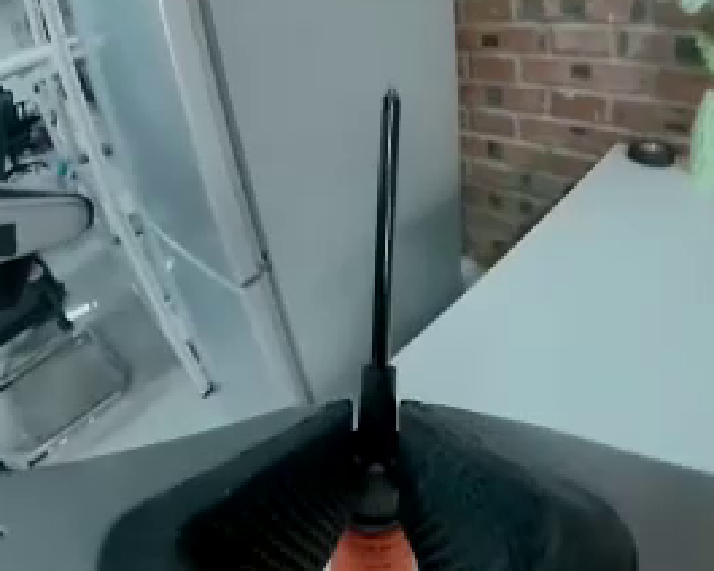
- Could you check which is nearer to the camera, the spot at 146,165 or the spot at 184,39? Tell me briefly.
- The spot at 184,39, it seems.
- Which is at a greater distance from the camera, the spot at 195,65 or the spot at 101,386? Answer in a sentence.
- The spot at 101,386 is further.
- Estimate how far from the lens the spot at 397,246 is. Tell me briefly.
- Around 750 mm.
